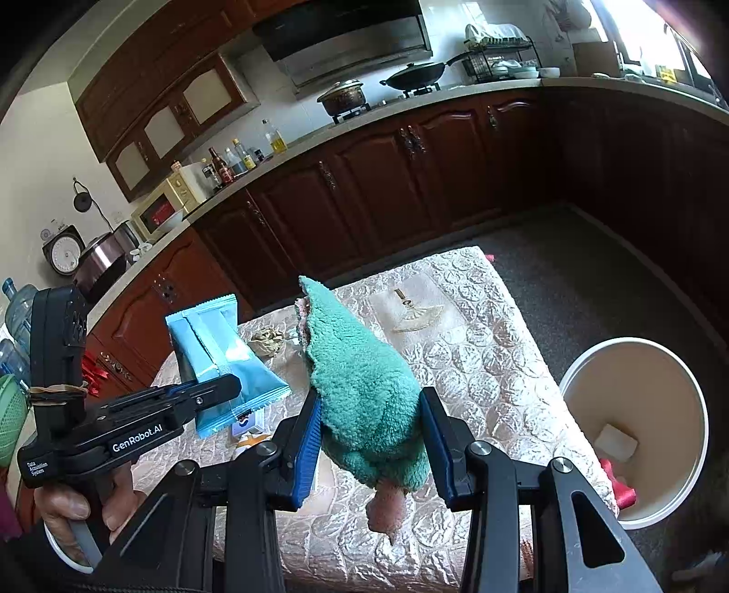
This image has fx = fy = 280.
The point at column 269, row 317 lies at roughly 22 inches from the camera.
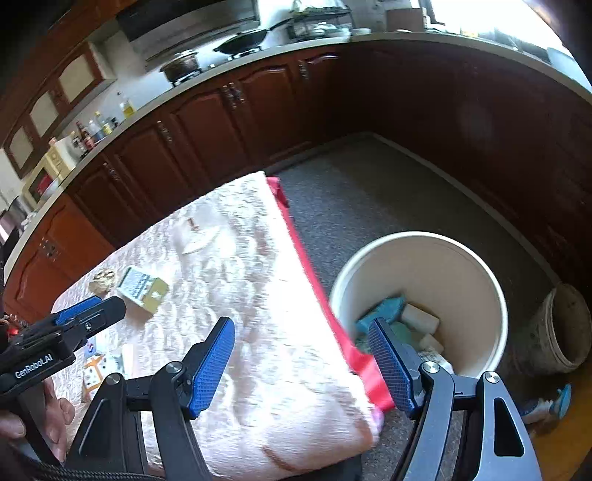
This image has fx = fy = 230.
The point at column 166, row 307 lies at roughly 11 inches from the camera.
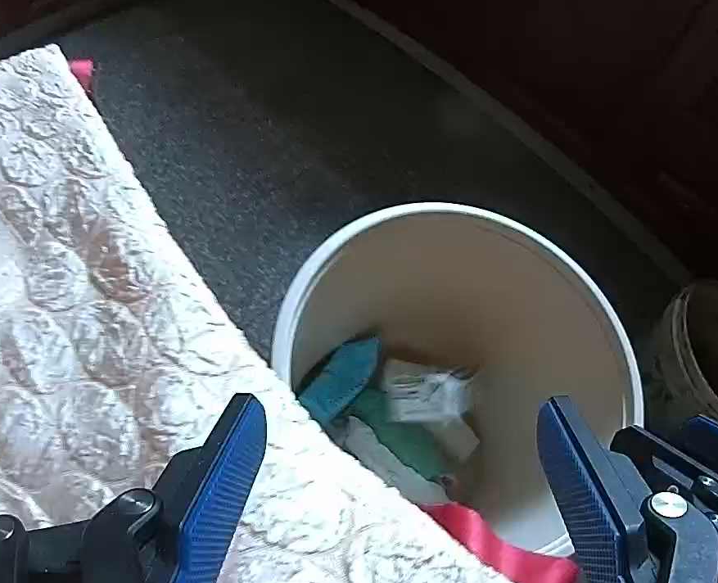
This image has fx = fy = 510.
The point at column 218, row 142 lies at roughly 39 inches from the camera.
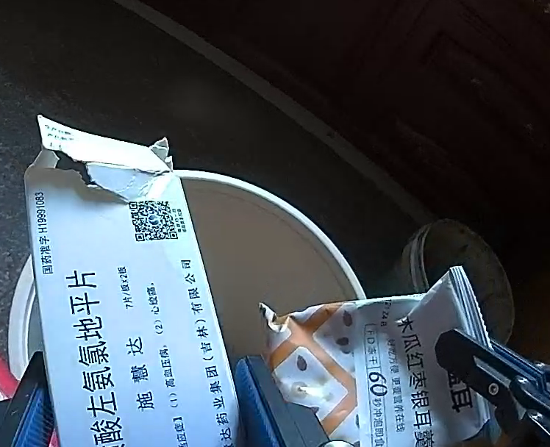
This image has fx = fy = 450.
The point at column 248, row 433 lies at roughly 4 inches from the camera.
